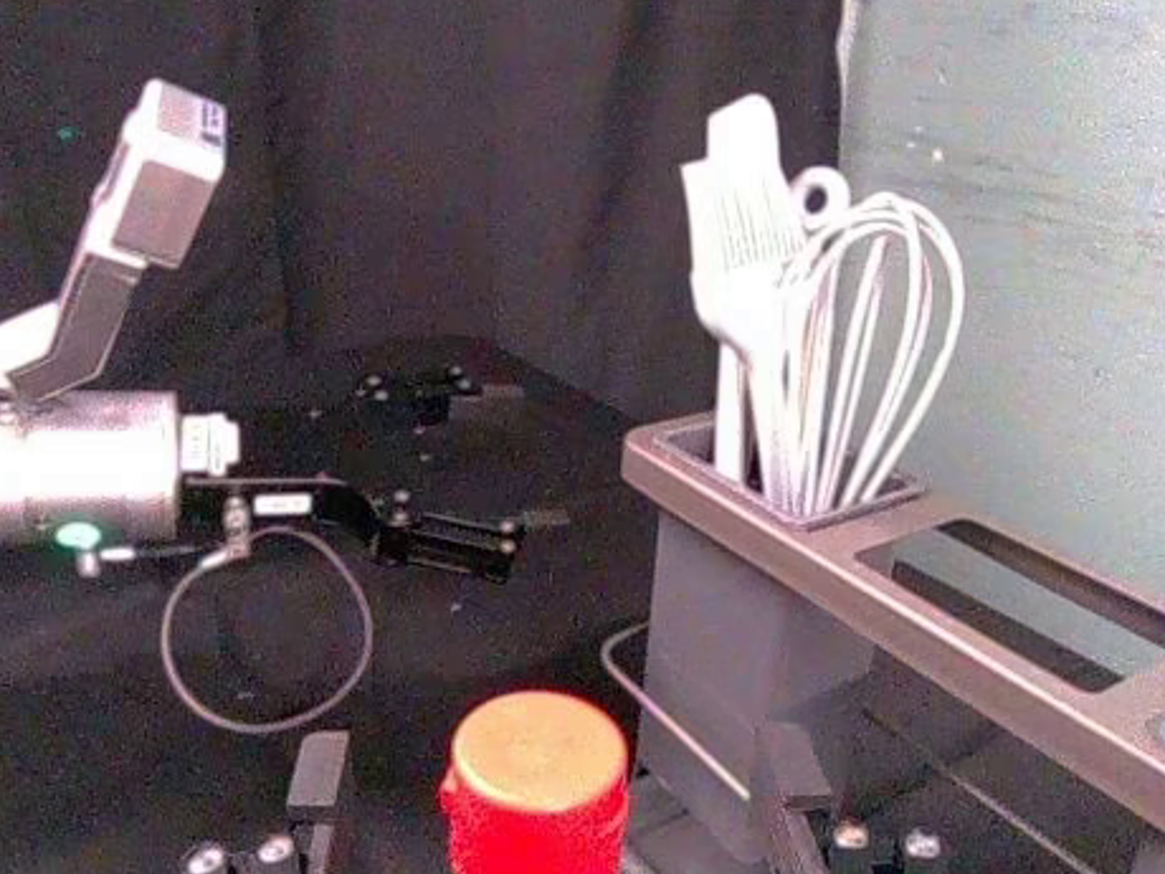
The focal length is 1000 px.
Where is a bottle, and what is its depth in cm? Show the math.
Position in the image: (533, 789)
Edge pixels: (450, 834), (622, 839)
Size in pixels = sqrt((622 - 450)^2 + (839 - 834)^2) = 172 px
Physical size ≈ 2.8 cm
Depth = focal length * physical size / size in pixels = 1000 * 2.8 / 172 = 16.3 cm
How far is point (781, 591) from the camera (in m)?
0.270
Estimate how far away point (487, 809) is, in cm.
15.5
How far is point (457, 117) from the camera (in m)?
0.821
